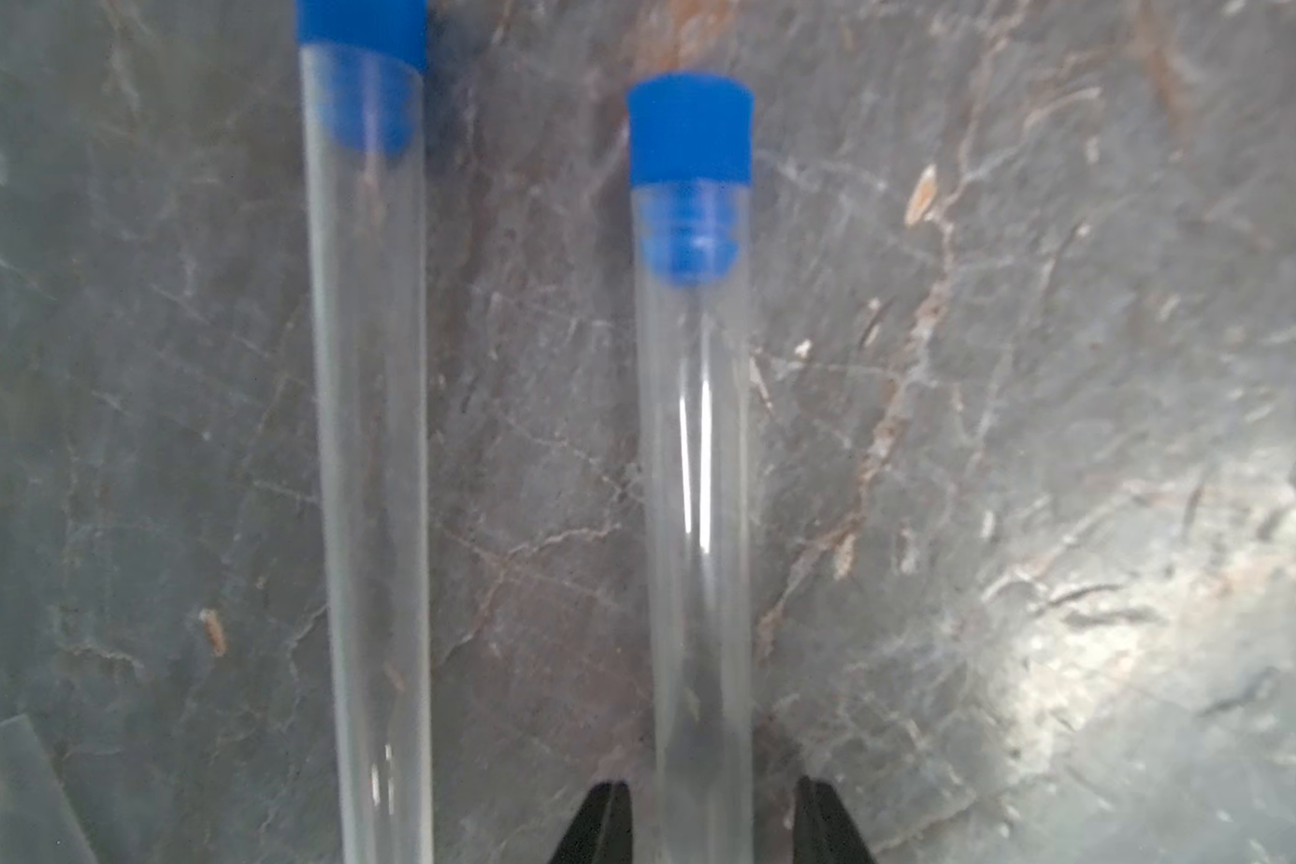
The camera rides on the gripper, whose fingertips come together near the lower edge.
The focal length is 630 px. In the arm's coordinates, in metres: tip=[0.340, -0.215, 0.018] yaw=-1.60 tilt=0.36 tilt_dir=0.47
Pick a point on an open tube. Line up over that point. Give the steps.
Open tube: pixel (34, 856)
Where the gripper would land: (712, 806)
Gap right in the image ≈ -0.147 m
Gap up in the image ≈ -0.032 m
Image right, in the arm's axes = (cos(yaw), sin(yaw)) = (cos(-1.60), sin(-1.60)) = (-0.029, -1.000)
Image up, in the arm's axes = (-sin(yaw), cos(yaw)) = (1.000, -0.029)
Move = gap right × image right + gap up × image up = -0.147 × (-0.029, -1.000) + (-0.032) × (1.000, -0.029) = (-0.028, 0.148) m
New position = tip + move = (0.340, -0.215) + (-0.028, 0.148) = (0.312, -0.067) m
Distance to move = √((-0.028)² + 0.148²) = 0.151 m
Lined up to begin with (within 0.02 m)? 0.151 ≥ 0.02, so no
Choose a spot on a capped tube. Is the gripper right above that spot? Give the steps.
Capped tube: pixel (697, 525)
Where the gripper would land: (712, 806)
Gap right in the image ≈ -0.001 m
Gap up in the image ≈ 0.043 m
Image right, in the arm's axes = (cos(yaw), sin(yaw)) = (cos(-1.60), sin(-1.60)) = (-0.029, -1.000)
Image up, in the arm's axes = (-sin(yaw), cos(yaw)) = (1.000, -0.029)
Move = gap right × image right + gap up × image up = -0.001 × (-0.029, -1.000) + 0.043 × (1.000, -0.029) = (0.043, 0.000) m
New position = tip + move = (0.340, -0.215) + (0.043, 0.000) = (0.383, -0.215) m
Distance to move = √(0.043² + 0.000²) = 0.043 m
Lined up (within 0.02 m)? 0.043 ≥ 0.02, so no
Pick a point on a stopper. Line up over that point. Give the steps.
Stopper: pixel (687, 136)
Where the gripper would land: (712, 806)
Gap right in the image ≈ -0.002 m
Gap up in the image ≈ 0.091 m
Image right, in the arm's axes = (cos(yaw), sin(yaw)) = (cos(-1.60), sin(-1.60)) = (-0.029, -1.000)
Image up, in the arm's axes = (-sin(yaw), cos(yaw)) = (1.000, -0.029)
Move = gap right × image right + gap up × image up = -0.002 × (-0.029, -1.000) + 0.091 × (1.000, -0.029) = (0.091, -0.001) m
New position = tip + move = (0.340, -0.215) + (0.091, -0.001) = (0.431, -0.216) m
Distance to move = √(0.091² + (-0.001)²) = 0.091 m
Lined up to begin with (within 0.02 m)? 0.091 ≥ 0.02, so no
